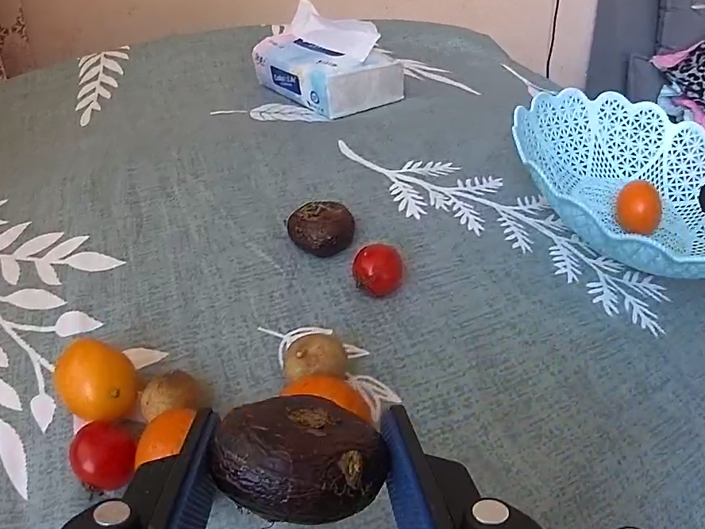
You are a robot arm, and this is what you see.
Q: Determine if the tissue box near (329, 76) sits right or left of the basket near (583, 143) in the picture. Return JSON.
A: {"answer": "left"}
Q: Does the width of the red tomato near (376, 268) fall short of 6.5 cm? Return JSON.
A: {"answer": true}
Q: To reach the dark brown wrinkled fruit near (297, 457), which is stationary, would the basket near (583, 143) move closer to the camera or farther from the camera? Return JSON.
A: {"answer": "closer"}
Q: To bring the dark brown wrinkled fruit near (297, 457) over to the red tomato near (376, 268), does the robot need to move it down or up in the image? Return JSON.
A: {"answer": "up"}
Q: With respect to the camera, is the red tomato near (376, 268) moved farther or closer when it's brought to the tissue box near (329, 76)? Return JSON.
A: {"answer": "farther"}
Q: To put the basket near (583, 143) where the red tomato near (376, 268) is, should it go right or left in the photo? Return JSON.
A: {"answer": "left"}
Q: Which horizontal direction does the basket near (583, 143) take toward the dark brown wrinkled fruit near (297, 457) in this image, right or left? Return JSON.
A: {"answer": "left"}
Q: Assuming the red tomato near (376, 268) stays put, should the basket near (583, 143) be carried down or up in the picture to reach it? Return JSON.
A: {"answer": "down"}
